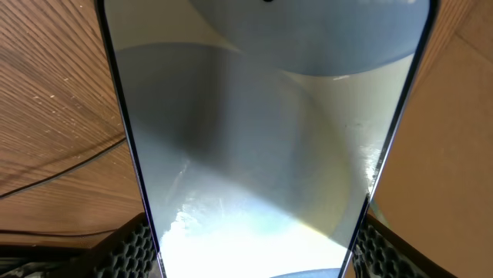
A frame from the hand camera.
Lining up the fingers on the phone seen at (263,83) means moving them 5 mm to the right and 57 mm up.
